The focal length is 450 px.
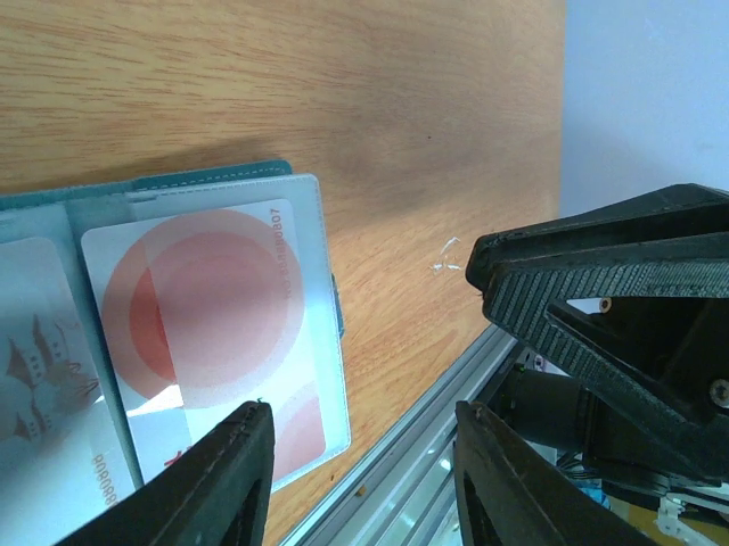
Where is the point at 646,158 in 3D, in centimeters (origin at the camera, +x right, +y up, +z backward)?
(35.8, 13.9, -55.4)

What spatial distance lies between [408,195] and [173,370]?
15.6 centimetres

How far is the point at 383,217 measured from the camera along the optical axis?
0.708 feet

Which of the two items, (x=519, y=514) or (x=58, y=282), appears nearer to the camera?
(x=519, y=514)

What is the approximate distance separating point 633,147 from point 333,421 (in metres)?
0.58

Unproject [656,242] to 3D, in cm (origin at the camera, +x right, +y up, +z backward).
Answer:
(7.3, 0.7, -10.9)

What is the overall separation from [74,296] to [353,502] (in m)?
0.19

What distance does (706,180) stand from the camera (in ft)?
1.74

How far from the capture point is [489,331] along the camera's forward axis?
0.37 metres

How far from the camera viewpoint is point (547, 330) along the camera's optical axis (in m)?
0.11

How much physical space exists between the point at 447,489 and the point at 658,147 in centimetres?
49.1

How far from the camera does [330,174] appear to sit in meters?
0.18

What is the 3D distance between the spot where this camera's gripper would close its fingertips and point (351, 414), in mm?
116

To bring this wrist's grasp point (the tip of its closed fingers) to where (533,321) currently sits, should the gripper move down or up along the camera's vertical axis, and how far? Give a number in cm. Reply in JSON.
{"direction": "up", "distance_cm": 2.1}

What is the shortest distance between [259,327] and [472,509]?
0.235 ft

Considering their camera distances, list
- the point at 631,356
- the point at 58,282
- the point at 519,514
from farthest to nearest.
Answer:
the point at 631,356, the point at 58,282, the point at 519,514

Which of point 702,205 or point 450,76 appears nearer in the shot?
point 702,205

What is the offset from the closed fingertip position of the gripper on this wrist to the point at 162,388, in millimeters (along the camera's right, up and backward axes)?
(-50, 4, -16)

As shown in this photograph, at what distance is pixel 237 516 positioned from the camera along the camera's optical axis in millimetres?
80

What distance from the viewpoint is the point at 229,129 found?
0.449ft

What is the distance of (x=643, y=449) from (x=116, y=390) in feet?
1.10

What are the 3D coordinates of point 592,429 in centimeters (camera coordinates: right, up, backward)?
(17.5, -12.1, -33.3)

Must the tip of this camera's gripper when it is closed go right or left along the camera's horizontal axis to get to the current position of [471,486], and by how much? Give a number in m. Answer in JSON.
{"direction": "right", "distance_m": 0.021}

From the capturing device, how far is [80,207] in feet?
0.32

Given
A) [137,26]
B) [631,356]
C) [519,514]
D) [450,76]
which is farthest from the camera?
[450,76]

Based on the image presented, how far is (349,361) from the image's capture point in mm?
202

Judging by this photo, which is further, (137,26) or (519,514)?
(137,26)
